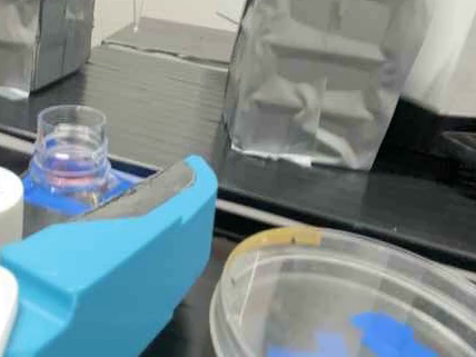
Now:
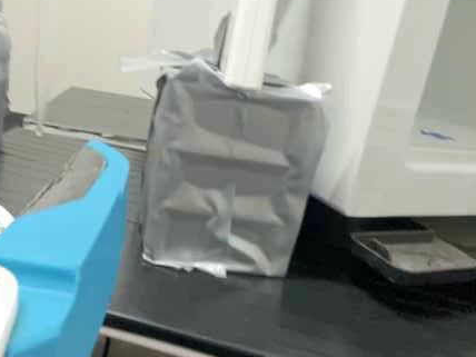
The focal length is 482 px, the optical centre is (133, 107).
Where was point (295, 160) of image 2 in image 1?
[391, 55]
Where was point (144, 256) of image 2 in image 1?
[232, 147]
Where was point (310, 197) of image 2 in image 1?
[401, 99]
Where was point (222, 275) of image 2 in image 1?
[308, 165]
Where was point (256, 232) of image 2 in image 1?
[344, 127]
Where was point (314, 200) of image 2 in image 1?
[404, 103]
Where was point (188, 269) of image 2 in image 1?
[275, 158]
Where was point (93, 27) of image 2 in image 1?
out of view
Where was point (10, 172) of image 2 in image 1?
[99, 78]
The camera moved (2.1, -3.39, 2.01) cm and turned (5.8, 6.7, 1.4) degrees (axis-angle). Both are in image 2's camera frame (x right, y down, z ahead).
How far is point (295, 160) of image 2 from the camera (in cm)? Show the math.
Match in image 1: (391, 55)
Lens distortion: small
Without the rotation = (391, 55) rotated by (-5.8, -6.7, -1.4) degrees = (320, 100)
Shift in y = 100 - 160 = -60 px
Pixels from centre = 100 - 107 = -7 px
Depth = (focal length * move down - pixels from centre * move ahead) / shift = (482 * (-3.39) - (-7) * 2.01) / (-60) = (-1633.98 - (-14.07)) / (-60) = -1619.91 / (-60) = 27.0 cm
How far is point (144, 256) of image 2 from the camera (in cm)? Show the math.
Match in image 1: (232, 147)
Lens distortion: small
Without the rotation = (232, 147) rotated by (-5.8, -6.7, -1.4) degrees = (177, 194)
Shift in y = 194 - 256 = -62 px
Pixels from centre = 194 - 107 = 87 px
Depth = (focal length * move down - pixels from centre * move ahead) / shift = (482 * (-3.39) - 87 * 2.01) / (-62) = (-1633.98 - 174.87) / (-62) = -1808.85 / (-62) = 29.2 cm
